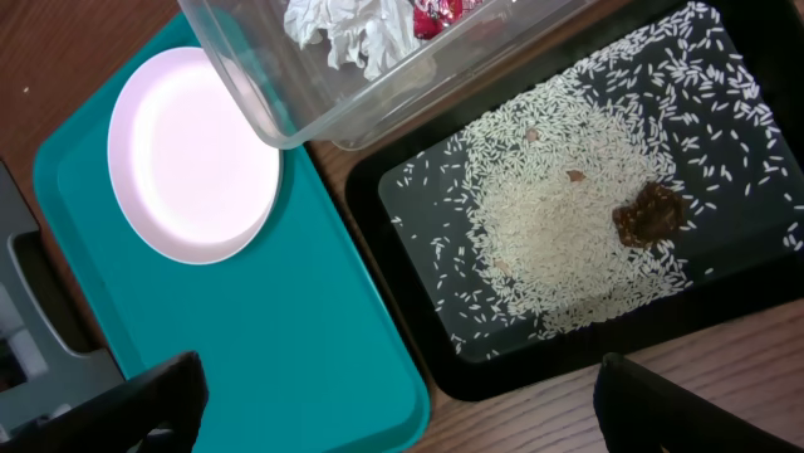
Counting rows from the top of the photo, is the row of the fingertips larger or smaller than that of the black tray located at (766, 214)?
The row number is larger for the fingertips.
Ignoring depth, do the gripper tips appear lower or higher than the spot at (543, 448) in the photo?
The gripper tips are higher in the photo.
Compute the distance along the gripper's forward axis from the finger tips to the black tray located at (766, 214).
15.8 centimeters in the pointing direction.
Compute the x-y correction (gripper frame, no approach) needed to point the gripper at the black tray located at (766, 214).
Shift 22.5 centimeters right and 2.6 centimeters down.
